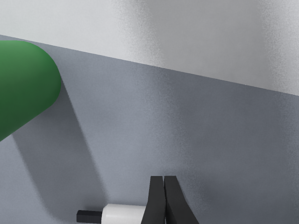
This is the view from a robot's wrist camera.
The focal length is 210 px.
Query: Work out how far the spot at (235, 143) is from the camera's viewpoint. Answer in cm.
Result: 13.1 centimeters
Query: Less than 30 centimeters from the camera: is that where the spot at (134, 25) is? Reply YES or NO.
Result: YES
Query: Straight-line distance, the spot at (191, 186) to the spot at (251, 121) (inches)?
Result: 2.2 inches
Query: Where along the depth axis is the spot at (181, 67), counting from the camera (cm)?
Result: 11.6 centimeters
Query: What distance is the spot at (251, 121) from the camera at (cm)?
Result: 12.7 centimeters
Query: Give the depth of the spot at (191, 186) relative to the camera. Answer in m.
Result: 0.141 meters
